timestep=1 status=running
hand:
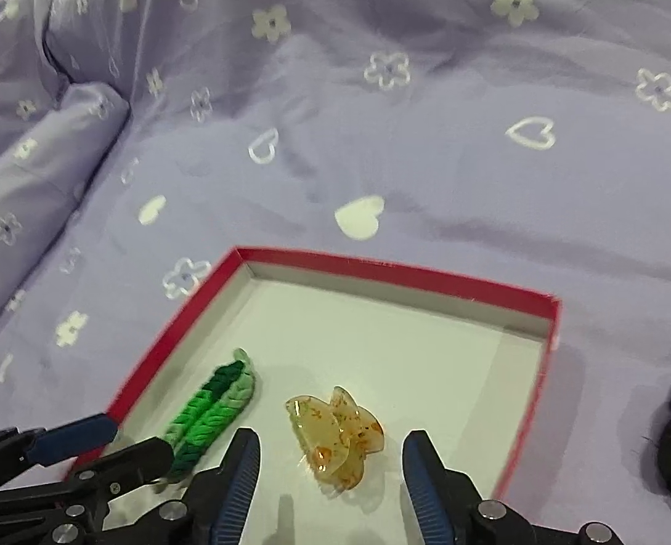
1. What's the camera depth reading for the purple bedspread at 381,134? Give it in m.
0.298m
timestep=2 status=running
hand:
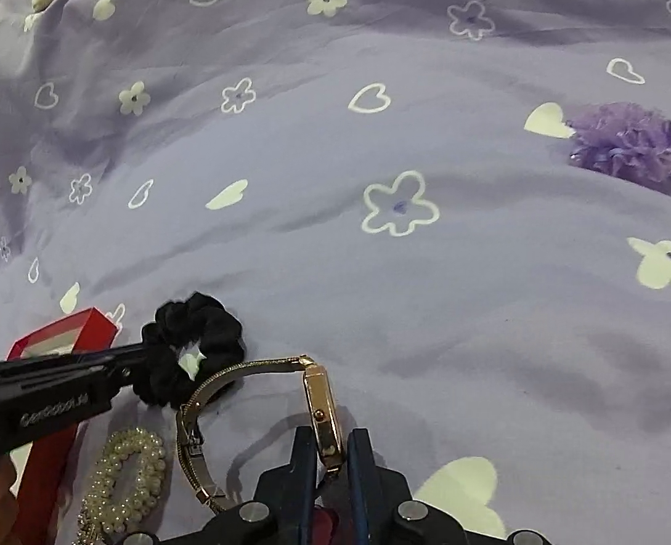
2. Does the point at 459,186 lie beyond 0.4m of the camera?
no
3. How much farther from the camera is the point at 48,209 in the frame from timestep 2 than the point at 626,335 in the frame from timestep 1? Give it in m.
0.277m
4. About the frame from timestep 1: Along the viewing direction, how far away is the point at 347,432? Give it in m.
0.141m
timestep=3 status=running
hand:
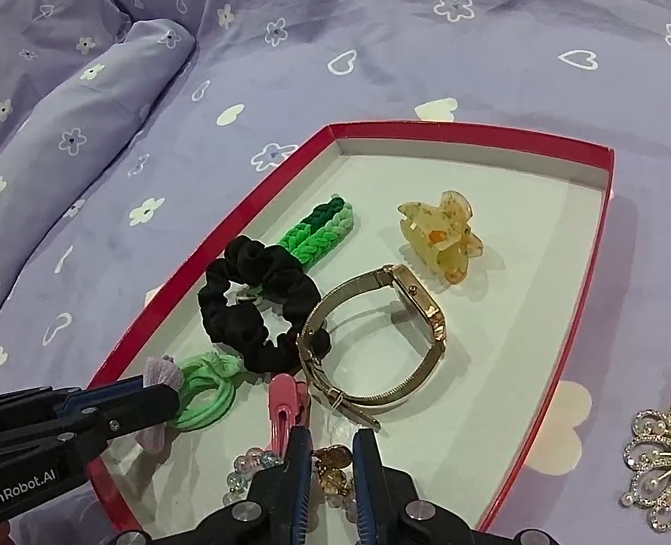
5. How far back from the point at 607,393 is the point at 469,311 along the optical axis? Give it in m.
0.050m
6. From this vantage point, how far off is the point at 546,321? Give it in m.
0.143m
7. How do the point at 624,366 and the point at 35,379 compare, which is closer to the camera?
the point at 624,366
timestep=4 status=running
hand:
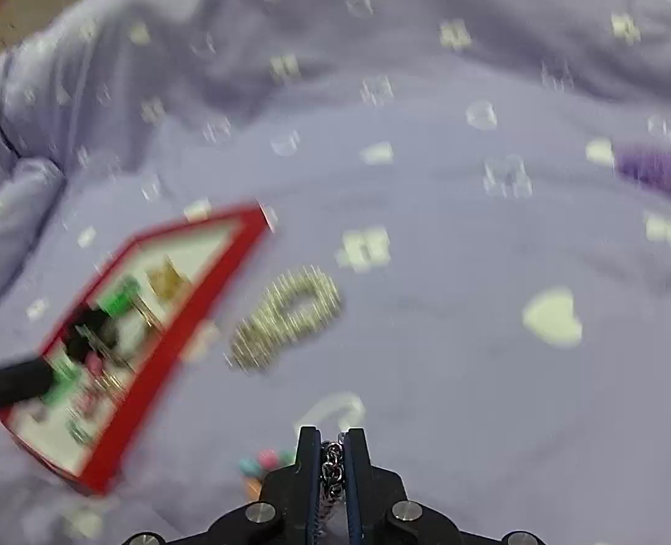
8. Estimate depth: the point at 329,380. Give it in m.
0.205m
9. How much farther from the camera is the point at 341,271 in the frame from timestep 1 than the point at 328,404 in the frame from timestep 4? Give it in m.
0.029m
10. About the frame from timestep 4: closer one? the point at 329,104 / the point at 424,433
the point at 424,433
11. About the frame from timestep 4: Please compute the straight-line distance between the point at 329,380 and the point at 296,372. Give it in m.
0.023m
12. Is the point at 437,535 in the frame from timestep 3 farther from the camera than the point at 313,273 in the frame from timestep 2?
no
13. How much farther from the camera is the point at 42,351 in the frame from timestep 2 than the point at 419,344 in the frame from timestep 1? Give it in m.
0.129m
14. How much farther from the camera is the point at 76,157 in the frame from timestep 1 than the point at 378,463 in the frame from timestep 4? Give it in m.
0.326m
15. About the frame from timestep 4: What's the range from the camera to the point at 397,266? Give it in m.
0.265m
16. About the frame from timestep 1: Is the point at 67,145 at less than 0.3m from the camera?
no
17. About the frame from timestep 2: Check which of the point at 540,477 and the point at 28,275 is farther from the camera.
the point at 28,275
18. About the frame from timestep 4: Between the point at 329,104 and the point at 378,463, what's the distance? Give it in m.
0.470m
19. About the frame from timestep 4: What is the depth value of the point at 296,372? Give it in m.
0.216m
